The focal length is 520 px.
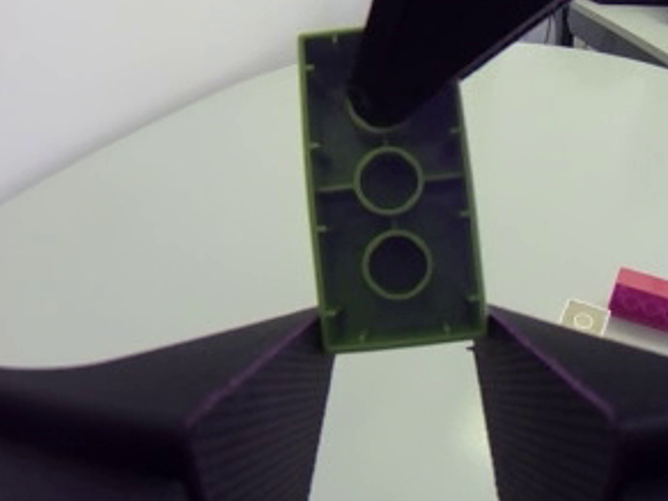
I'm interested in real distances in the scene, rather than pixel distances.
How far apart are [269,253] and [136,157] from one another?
0.27 m

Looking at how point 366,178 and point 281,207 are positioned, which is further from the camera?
point 281,207

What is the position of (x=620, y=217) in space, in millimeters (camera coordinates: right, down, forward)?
(259, -24, 423)

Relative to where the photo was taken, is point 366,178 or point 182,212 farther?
point 182,212

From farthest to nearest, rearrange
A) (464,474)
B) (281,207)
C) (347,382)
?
(281,207), (347,382), (464,474)

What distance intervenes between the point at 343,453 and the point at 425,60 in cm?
26.4

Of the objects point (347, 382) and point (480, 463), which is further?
point (347, 382)

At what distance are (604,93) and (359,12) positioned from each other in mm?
499

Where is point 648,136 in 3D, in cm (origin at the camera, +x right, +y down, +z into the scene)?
(37.4, -12.7, 53.0)

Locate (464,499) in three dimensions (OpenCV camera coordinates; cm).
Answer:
(6.6, 13.7, 25.5)

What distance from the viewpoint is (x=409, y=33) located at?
0.07 meters

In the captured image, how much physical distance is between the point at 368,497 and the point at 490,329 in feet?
0.69

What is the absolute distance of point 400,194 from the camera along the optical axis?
0.322 feet

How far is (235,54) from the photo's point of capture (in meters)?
0.75

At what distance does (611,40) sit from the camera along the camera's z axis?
1.03m

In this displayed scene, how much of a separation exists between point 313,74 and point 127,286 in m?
0.37

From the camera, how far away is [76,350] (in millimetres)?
363

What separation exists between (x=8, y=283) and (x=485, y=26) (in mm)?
499

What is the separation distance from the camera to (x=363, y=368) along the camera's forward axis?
335 millimetres

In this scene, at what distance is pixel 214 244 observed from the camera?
0.45 meters

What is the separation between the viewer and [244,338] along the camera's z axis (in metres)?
0.08

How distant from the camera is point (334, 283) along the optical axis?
0.10 meters

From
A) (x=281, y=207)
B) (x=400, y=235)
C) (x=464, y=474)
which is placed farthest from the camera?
(x=281, y=207)
